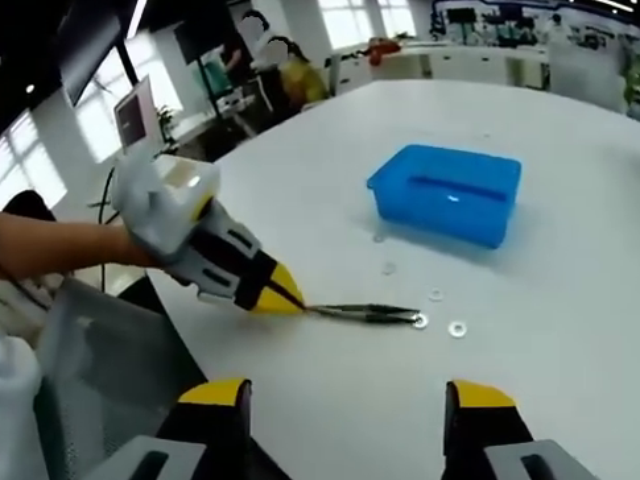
Q1. The spot at pixel 243,137 is how far from the camera? (in mm) Just the number.
A1. 2336

Q2. Measure the straight-line distance from the spot at pixel 243,137 to the spot at pixel 160,81. (in mm) Just the number.
A2. 2775

Q3. What's the depth to the spot at pixel 457,340? (in mm) Just the number.
A3. 199

Q4. From where the camera is, is the spot at pixel 247,160 the more distant one compared to the spot at pixel 537,140? (Y/N)
A4. Y

Q5. what depth is the spot at pixel 558,195 at
(in mm) Just the number.
A5. 277

